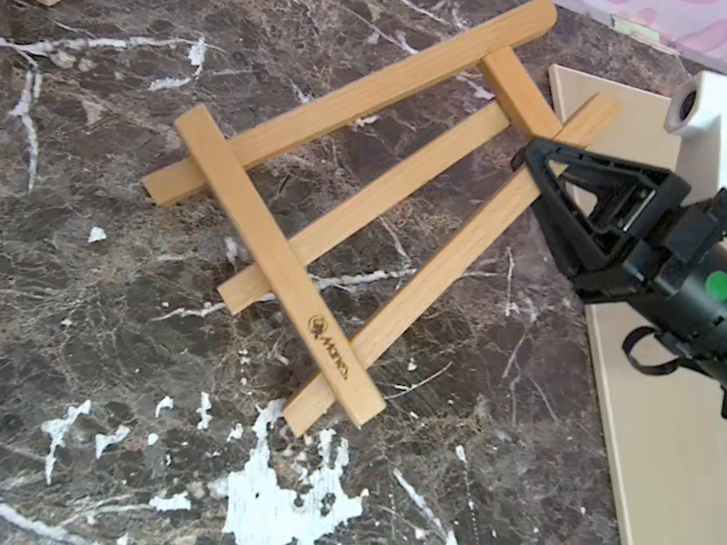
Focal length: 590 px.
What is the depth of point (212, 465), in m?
0.346
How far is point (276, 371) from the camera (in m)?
0.376
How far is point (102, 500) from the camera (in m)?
0.318
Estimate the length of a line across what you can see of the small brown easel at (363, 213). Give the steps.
Actual span ≈ 23.7 cm
Endpoints: (223, 299), (547, 102)
Span in pixels = √((547 − 223)² + (299 − 102)²) = 379 px
